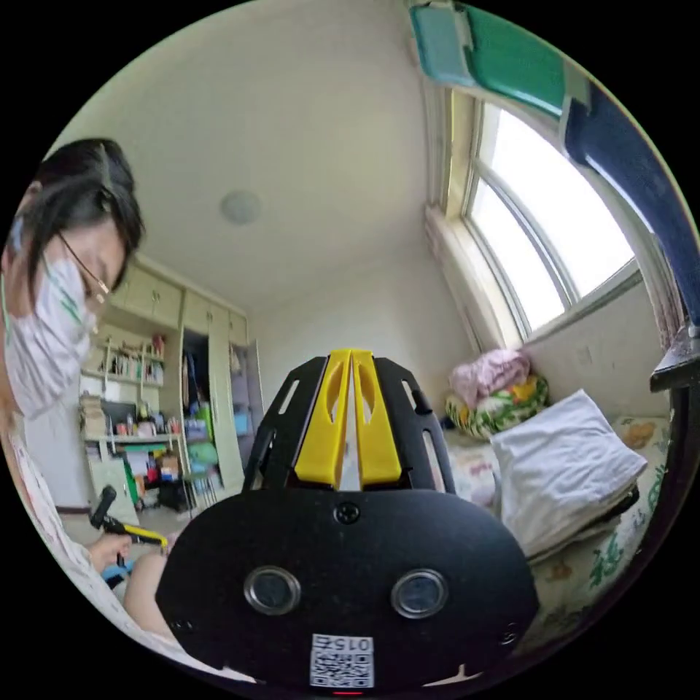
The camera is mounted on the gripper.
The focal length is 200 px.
From where the picture was taken, point x=192, y=464 is about 228 cm away.
Measured from the camera, point x=206, y=490 is 224 cm away.
Going straight from point x=282, y=254 to point x=271, y=421 covers 338 cm.
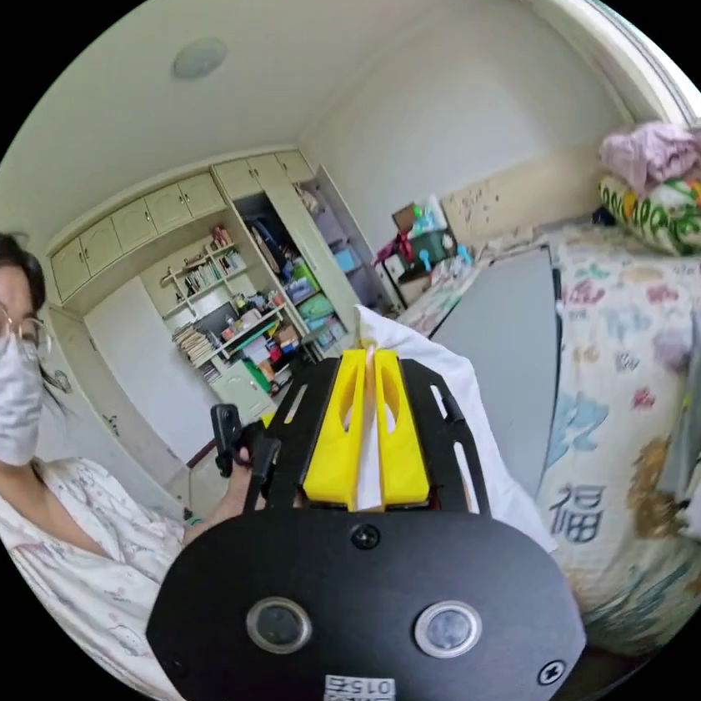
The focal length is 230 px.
From where the picture was taken, point x=458, y=546 is about 4 cm away.
Measured from the camera, point x=207, y=195 is 257 cm away.
Going straight from point x=458, y=546 to point x=199, y=301 covers 387 cm.
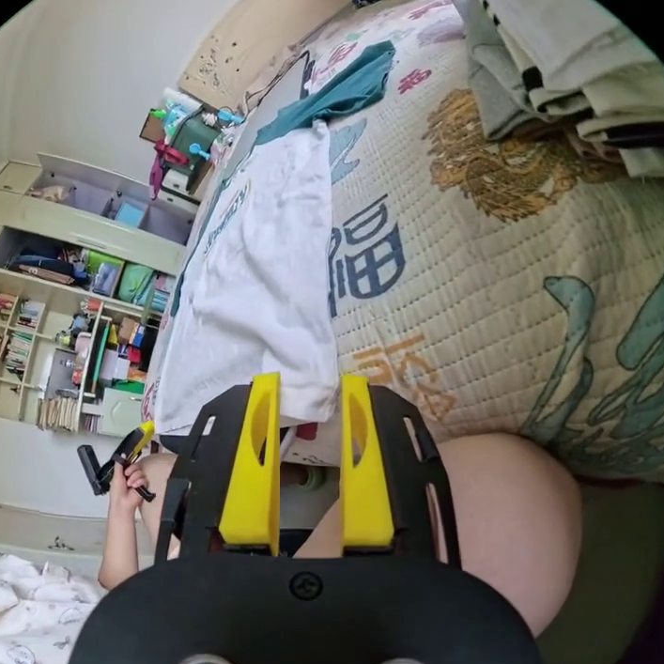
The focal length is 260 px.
From where the picture was taken, point x=88, y=501 is about 169 cm away.
Measured from the camera, point x=210, y=502 is 6 cm away.
Going straight from point x=118, y=332 to point x=201, y=268 covers 284 cm.
